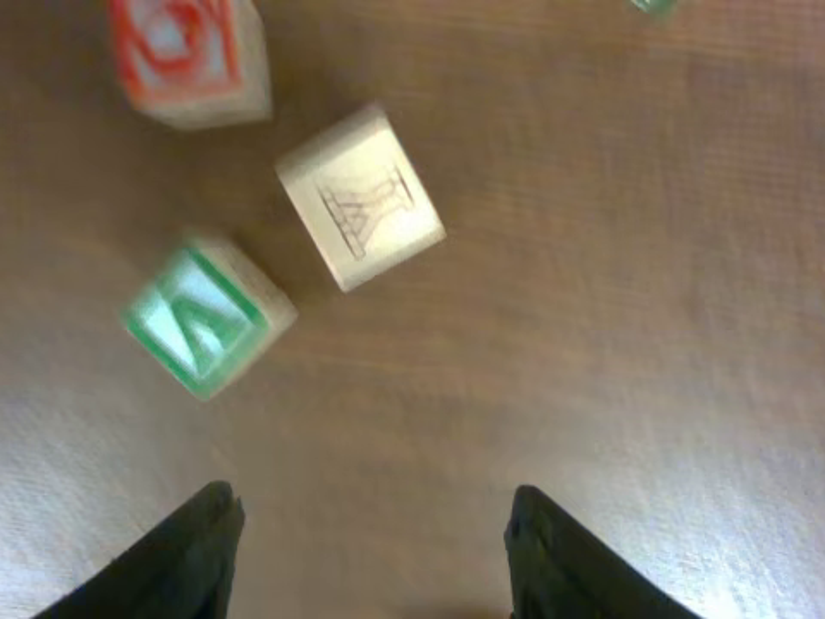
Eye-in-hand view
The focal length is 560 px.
Question: How far is the cube at 349,179 displaced vertically from the end effector's aim, in the end effector frame? No need to be exact.
Answer: up: 43 mm

Question: Tell me the distance between the camera and the cube at 349,179. No need to be exact.
Answer: 138 mm

Question: Give the lateral move that would center the gripper on the cube at 349,179. No need to be exact.
Answer: left: 5 mm

